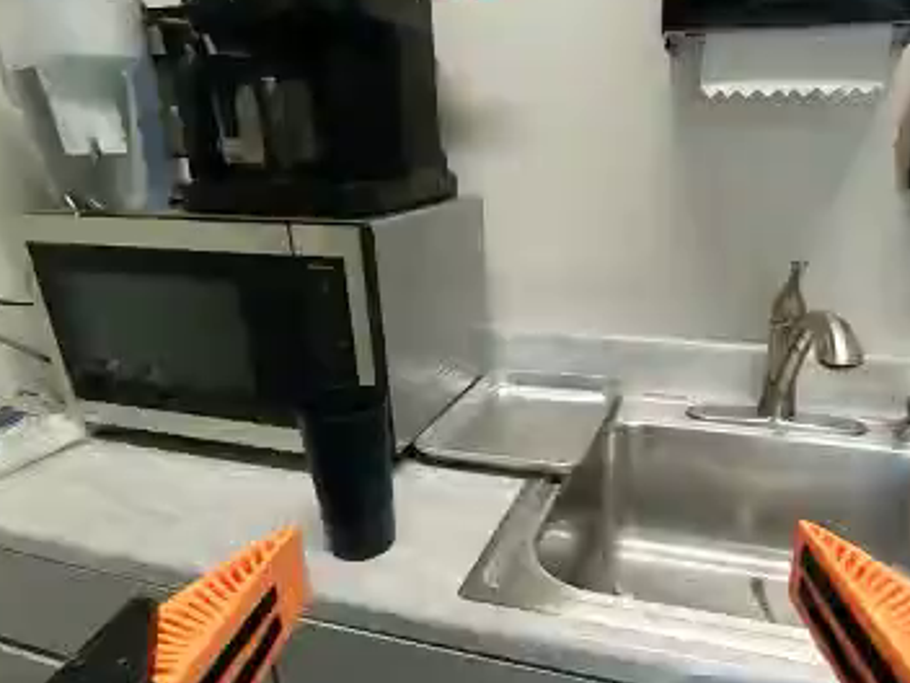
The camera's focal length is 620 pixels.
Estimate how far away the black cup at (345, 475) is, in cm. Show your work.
Real span ~ 7.7 cm
Endpoints: (313, 480), (393, 470)
Span in the image = sqrt((393 - 313)**2 + (480 - 470)**2) = 81 px
Distance from the camera = focal length * real span / span in the image = 620 * 7.7 / 81 = 58.9 cm
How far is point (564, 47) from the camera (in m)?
0.93
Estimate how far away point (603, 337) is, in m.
1.07
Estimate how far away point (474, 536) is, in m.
0.68
